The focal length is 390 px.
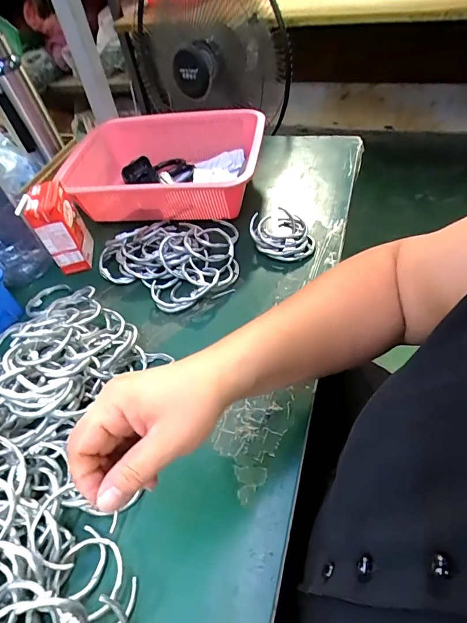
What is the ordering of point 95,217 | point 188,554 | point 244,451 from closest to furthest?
point 188,554 < point 244,451 < point 95,217

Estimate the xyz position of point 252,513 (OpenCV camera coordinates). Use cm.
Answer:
(1.6, 16.9, 32.4)

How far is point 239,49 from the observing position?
0.726m

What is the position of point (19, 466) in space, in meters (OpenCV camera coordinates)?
(-0.182, 0.132, 0.331)

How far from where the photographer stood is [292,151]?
2.216 ft

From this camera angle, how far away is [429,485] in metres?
0.178

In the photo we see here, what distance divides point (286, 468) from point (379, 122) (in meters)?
2.165

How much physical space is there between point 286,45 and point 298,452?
68.0 centimetres

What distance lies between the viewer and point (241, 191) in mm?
516

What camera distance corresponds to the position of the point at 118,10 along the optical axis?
1.298m

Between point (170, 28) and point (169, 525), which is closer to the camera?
point (169, 525)

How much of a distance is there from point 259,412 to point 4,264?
16.02 inches

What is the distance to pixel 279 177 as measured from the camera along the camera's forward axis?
0.649 metres

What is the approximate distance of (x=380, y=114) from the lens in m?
2.015

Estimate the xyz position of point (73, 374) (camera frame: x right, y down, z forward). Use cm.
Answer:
(-15.6, 6.2, 37.7)

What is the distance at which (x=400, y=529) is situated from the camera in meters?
0.179

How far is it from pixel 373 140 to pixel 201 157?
5.293 ft

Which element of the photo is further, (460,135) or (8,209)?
(460,135)

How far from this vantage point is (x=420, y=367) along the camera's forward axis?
23.0 centimetres

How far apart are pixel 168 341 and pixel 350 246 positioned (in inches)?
55.58

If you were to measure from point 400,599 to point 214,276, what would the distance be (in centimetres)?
37.9

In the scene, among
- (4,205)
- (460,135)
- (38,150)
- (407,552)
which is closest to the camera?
(407,552)

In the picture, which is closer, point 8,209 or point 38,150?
point 8,209
